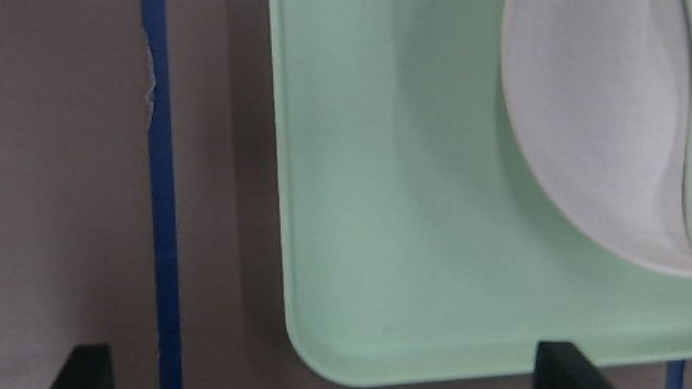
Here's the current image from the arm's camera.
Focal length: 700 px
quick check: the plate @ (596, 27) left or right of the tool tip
right
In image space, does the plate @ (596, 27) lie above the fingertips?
yes
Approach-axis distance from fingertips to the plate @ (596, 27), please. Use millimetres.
155 mm
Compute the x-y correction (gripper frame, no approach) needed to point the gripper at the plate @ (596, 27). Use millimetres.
right 121 mm, then up 77 mm
